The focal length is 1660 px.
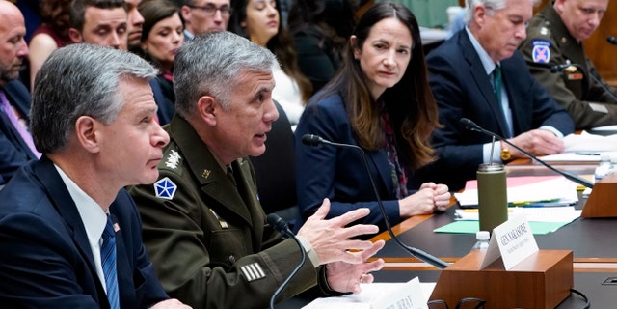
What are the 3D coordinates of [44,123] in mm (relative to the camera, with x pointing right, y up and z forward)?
(-463, 55, 2919)

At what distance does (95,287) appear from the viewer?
9.54ft

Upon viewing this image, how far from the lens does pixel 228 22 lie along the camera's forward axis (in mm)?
9059

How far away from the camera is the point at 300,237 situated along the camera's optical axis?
346cm

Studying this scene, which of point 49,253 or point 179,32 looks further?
point 179,32

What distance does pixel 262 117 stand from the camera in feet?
12.5

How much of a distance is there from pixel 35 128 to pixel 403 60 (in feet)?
8.92

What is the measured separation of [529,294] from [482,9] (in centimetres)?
410

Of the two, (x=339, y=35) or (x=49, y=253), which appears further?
(x=339, y=35)

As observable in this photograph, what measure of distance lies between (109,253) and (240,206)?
0.79 m

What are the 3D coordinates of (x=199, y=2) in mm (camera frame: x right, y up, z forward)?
(-545, 757, 8274)

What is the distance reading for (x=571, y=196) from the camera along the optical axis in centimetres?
510

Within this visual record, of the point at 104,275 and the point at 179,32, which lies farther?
the point at 179,32

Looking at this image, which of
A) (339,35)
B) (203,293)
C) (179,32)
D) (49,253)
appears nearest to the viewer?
(49,253)

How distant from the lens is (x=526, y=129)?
730cm

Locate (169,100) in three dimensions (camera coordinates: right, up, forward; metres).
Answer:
(-0.61, 0.23, 7.21)

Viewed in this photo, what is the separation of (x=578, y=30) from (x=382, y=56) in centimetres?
341

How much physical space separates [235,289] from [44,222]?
700 mm

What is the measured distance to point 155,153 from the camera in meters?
3.07

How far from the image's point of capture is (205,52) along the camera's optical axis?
3.71 metres

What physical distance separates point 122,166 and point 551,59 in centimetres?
560

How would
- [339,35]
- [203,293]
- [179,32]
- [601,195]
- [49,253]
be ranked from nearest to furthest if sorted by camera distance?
[49,253] < [203,293] < [601,195] < [179,32] < [339,35]

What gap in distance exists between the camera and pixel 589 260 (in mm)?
3800
